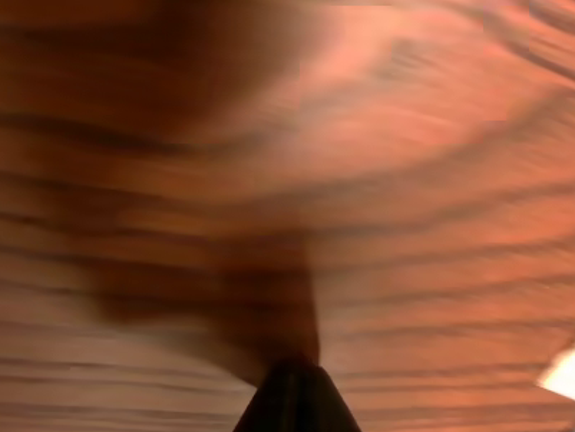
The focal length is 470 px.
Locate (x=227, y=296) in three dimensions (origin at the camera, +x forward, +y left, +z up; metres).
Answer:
(0.088, 0.011, -0.015)

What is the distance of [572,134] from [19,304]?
103 millimetres

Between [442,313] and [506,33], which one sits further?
[442,313]

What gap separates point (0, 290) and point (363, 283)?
0.214 ft

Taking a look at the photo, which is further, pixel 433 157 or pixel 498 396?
pixel 498 396

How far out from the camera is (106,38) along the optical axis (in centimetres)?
6.7

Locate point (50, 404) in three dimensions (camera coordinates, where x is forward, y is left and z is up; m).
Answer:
(0.094, 0.047, -0.038)

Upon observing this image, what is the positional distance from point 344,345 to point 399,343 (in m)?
0.012

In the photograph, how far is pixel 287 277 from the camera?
0.088 meters

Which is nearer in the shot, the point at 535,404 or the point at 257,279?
the point at 257,279

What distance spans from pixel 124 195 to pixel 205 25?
0.099ft

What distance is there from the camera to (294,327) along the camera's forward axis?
0.093 m

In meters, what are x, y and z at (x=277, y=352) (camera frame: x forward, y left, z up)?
(0.095, 0.002, -0.028)

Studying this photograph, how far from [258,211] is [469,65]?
0.139ft

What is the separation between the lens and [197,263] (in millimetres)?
84

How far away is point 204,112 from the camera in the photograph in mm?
73

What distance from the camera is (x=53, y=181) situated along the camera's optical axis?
0.246 feet

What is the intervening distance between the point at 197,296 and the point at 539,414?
3.43 inches

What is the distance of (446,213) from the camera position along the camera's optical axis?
0.281ft

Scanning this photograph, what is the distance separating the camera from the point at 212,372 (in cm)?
9.5

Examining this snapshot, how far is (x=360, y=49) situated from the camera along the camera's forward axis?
0.071 meters
